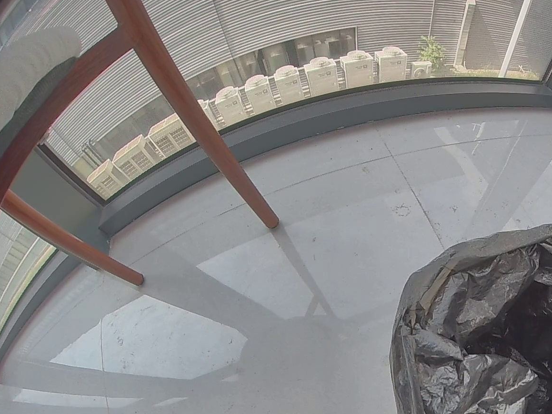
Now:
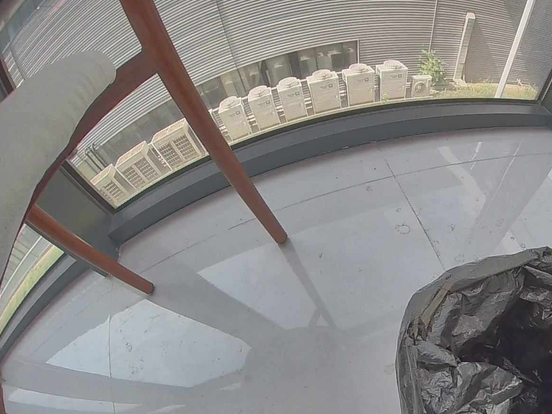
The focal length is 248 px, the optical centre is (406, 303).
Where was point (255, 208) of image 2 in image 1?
[245, 193]
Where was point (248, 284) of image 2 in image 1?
[239, 272]
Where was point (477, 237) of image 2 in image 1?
[481, 219]
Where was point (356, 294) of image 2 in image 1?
[352, 280]
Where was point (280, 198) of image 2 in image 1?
[272, 181]
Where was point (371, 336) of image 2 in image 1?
[368, 324]
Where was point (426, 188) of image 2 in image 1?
[426, 168]
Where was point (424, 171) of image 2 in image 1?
[424, 151]
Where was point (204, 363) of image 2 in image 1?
[195, 356]
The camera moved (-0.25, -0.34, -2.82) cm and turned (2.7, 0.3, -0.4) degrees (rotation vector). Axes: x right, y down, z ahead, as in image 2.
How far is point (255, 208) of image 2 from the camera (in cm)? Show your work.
In image 1: (245, 193)
Lens distortion: too large to triangulate
Depth ≈ 35.0 cm
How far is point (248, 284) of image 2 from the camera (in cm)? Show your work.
In image 1: (239, 272)
Lens distortion: too large to triangulate
Depth ≈ 43.4 cm
